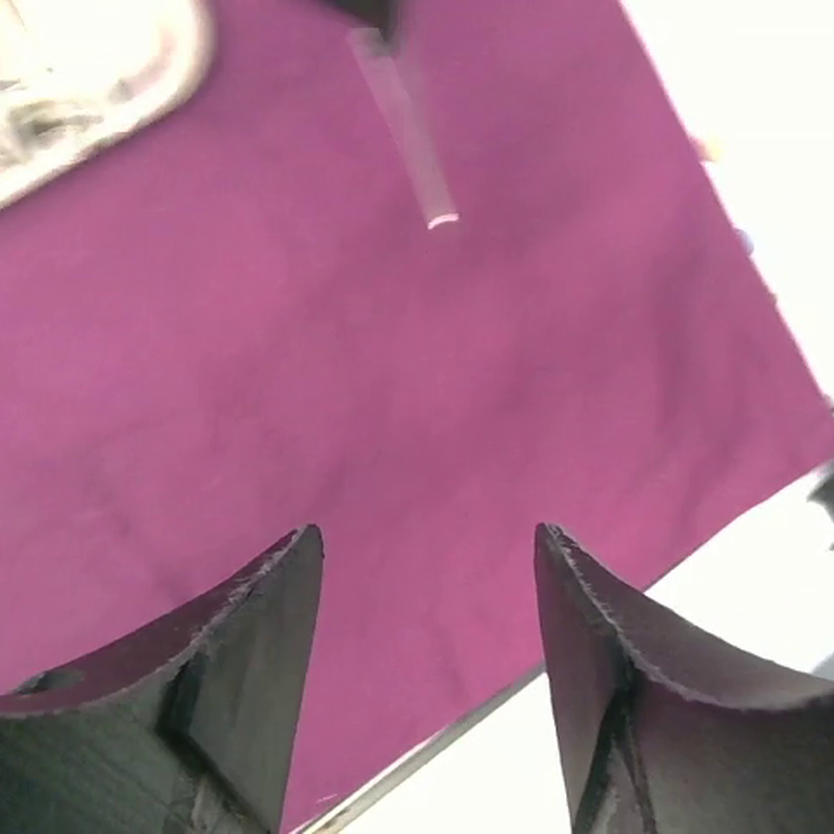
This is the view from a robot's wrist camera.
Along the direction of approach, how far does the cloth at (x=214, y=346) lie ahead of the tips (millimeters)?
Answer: About 131mm
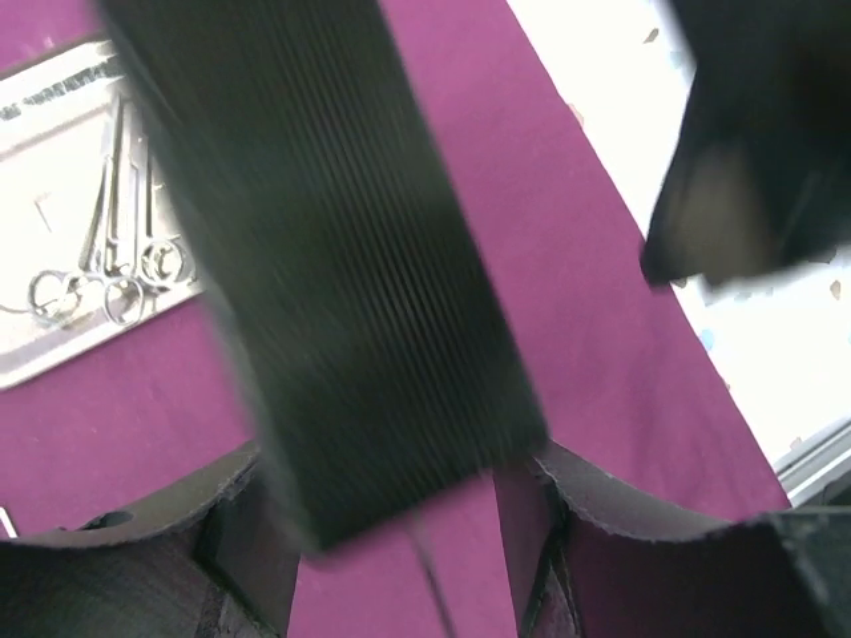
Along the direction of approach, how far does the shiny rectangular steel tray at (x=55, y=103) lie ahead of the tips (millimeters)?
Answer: About 225mm
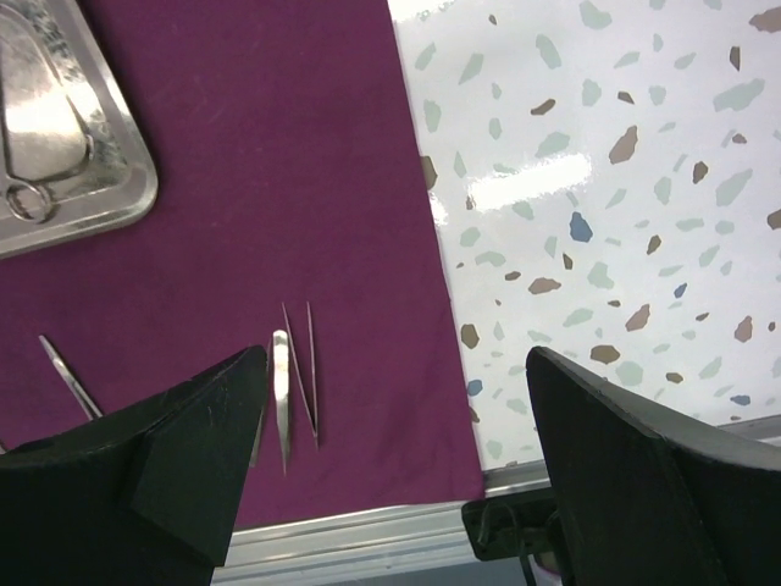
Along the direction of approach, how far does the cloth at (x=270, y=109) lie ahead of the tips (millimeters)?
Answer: About 178mm
